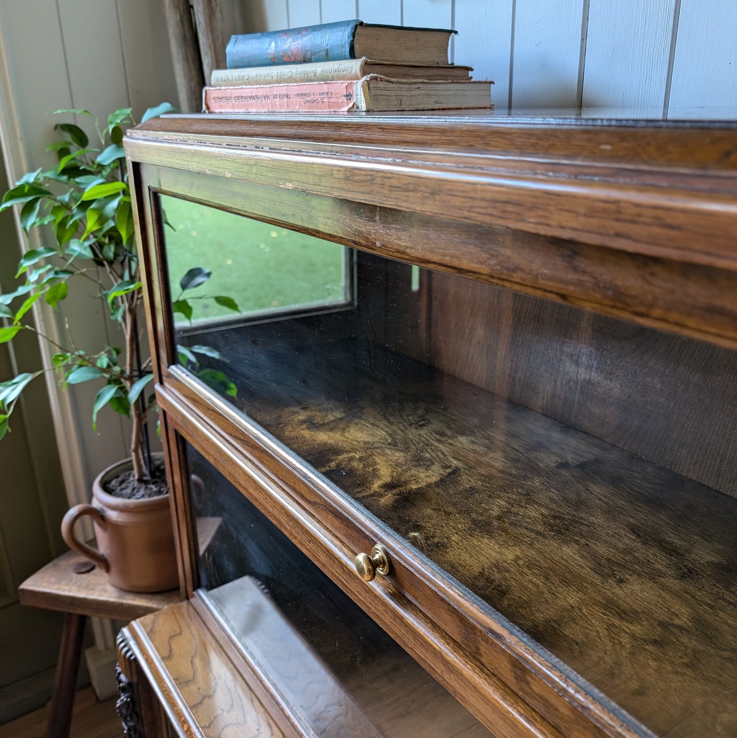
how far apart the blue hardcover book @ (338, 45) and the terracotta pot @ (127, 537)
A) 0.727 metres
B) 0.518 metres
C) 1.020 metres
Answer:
A)
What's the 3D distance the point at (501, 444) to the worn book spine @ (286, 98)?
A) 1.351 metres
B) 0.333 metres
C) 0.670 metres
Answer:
B)
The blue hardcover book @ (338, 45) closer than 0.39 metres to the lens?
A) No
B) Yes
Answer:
A)
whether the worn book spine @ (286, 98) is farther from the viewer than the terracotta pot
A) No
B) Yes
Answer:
A)
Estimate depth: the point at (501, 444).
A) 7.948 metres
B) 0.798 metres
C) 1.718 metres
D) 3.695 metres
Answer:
B)
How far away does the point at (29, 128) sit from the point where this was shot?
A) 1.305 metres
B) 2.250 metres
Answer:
A)
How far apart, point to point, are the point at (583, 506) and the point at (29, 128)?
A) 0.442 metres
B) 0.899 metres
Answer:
B)
